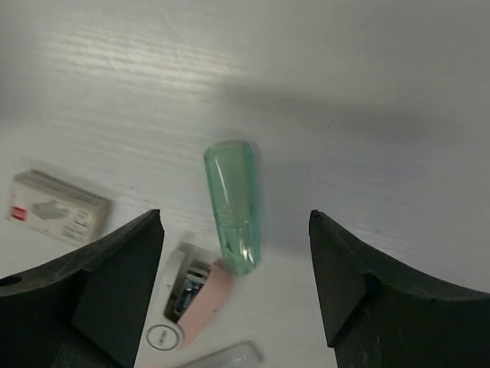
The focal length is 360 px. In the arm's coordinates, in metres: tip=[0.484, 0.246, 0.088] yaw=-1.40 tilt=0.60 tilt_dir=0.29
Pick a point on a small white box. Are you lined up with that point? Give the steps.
Small white box: at (47, 205)
Going straight down, the gripper lands at: (247, 178)
Offset right in the image ~ -0.123 m
Offset up in the image ~ -0.018 m
Image right, in the arm's axes = (cos(yaw), sin(yaw)) = (cos(-1.40), sin(-1.40)) = (0.170, -0.985)
Image up, in the arm's axes = (-sin(yaw), cos(yaw)) = (0.985, 0.170)
Move = offset right * image right + offset up * image up = -0.123 * (0.170, -0.985) + (-0.018) * (0.985, 0.170) = (-0.039, 0.118) m
New position = tip + move = (0.484, 0.246) + (-0.039, 0.118) = (0.445, 0.364) m
Length of the move = sqrt((-0.039)**2 + 0.118**2) = 0.124 m
Lined up (within 0.02 m)? 0.124 >= 0.02, so no
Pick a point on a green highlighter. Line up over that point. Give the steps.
Green highlighter: at (229, 161)
Going straight down, the gripper lands at: (247, 178)
Offset right in the image ~ -0.010 m
Offset up in the image ~ 0.010 m
Image right, in the arm's axes = (cos(yaw), sin(yaw)) = (cos(-1.40), sin(-1.40)) = (0.170, -0.985)
Image up, in the arm's axes = (-sin(yaw), cos(yaw)) = (0.985, 0.170)
Move = offset right * image right + offset up * image up = -0.010 * (0.170, -0.985) + 0.010 * (0.985, 0.170) = (0.008, 0.012) m
New position = tip + move = (0.484, 0.246) + (0.008, 0.012) = (0.492, 0.258) m
Length of the move = sqrt(0.008**2 + 0.012**2) = 0.014 m
Lined up before moving (within 0.02 m)? 0.014 < 0.02, so yes
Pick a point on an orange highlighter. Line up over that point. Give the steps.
Orange highlighter: at (237, 363)
Going straight down, the gripper lands at: (247, 178)
Offset right in the image ~ -0.009 m
Offset up in the image ~ -0.139 m
Image right, in the arm's axes = (cos(yaw), sin(yaw)) = (cos(-1.40), sin(-1.40)) = (0.170, -0.985)
Image up, in the arm's axes = (-sin(yaw), cos(yaw)) = (0.985, 0.170)
Move = offset right * image right + offset up * image up = -0.009 * (0.170, -0.985) + (-0.139) * (0.985, 0.170) = (-0.138, -0.015) m
New position = tip + move = (0.484, 0.246) + (-0.138, -0.015) = (0.346, 0.231) m
Length of the move = sqrt((-0.138)**2 + (-0.015)**2) = 0.139 m
Lined up before moving (within 0.02 m)? 0.139 >= 0.02, so no
